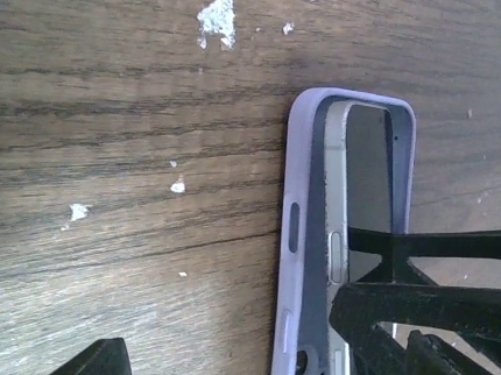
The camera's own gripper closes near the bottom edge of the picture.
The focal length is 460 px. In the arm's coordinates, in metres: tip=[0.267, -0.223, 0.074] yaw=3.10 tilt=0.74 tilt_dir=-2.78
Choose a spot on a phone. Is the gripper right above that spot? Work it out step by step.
Phone: pixel (369, 129)
Where the gripper would land: (133, 281)
Gap right in the picture ~ 0.095 m
Gap up in the picture ~ 0.045 m
Picture right, in the arm's axes = (cos(yaw), sin(yaw)) = (cos(3.10), sin(3.10)) = (-0.999, 0.042)
Picture up, in the arm's axes = (-sin(yaw), cos(yaw)) = (-0.042, -0.999)
Move = gap right * picture right + gap up * picture up = 0.095 * (-0.999, 0.042) + 0.045 * (-0.042, -0.999) = (-0.097, -0.041) m
New position = tip + move = (0.267, -0.223) + (-0.097, -0.041) = (0.170, -0.264) m
Length of the move = sqrt((-0.097)**2 + (-0.041)**2) = 0.105 m
Lined up (within 0.02 m)? 0.105 >= 0.02, so no
